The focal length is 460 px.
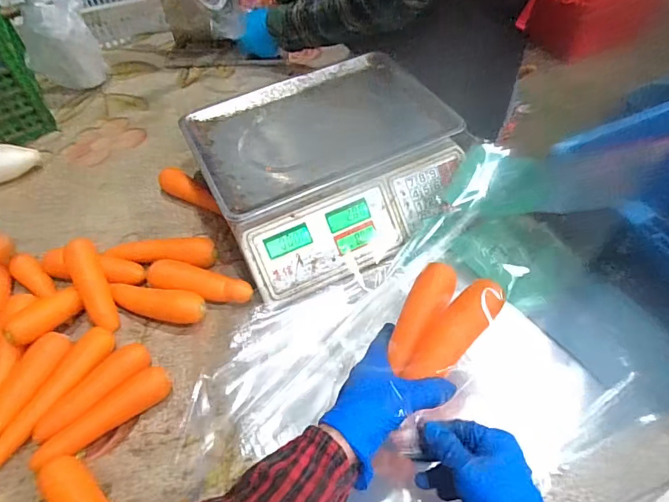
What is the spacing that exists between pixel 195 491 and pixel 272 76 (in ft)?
2.336

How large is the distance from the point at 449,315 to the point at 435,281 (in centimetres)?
4.1

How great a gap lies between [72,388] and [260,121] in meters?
0.405

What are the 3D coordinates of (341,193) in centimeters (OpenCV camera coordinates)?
(0.8, -7.2, 57.0)

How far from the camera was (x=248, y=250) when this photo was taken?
21.38 inches

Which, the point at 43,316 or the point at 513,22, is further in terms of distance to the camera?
the point at 513,22

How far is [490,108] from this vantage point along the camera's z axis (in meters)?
0.770

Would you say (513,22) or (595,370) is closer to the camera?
(595,370)

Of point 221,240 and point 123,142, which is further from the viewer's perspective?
point 123,142

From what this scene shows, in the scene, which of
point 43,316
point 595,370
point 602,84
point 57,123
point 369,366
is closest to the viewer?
point 369,366

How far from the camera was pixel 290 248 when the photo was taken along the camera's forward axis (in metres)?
0.558

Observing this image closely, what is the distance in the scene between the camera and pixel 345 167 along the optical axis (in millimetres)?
575

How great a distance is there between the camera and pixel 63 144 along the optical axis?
76.7 centimetres

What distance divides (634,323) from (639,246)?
81 millimetres

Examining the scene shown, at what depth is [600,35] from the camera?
1762 mm

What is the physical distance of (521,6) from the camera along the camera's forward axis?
692 millimetres

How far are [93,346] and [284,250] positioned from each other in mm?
244

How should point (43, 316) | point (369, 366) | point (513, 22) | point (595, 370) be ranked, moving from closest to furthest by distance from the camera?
point (369, 366), point (595, 370), point (43, 316), point (513, 22)

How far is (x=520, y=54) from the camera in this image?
2.432 feet

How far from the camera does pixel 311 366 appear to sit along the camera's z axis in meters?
0.509

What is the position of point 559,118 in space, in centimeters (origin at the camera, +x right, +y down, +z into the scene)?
(90.4, -53.2, 183.9)

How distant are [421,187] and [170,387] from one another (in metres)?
0.388

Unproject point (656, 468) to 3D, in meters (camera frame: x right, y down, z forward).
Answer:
(0.294, 0.198, 0.417)
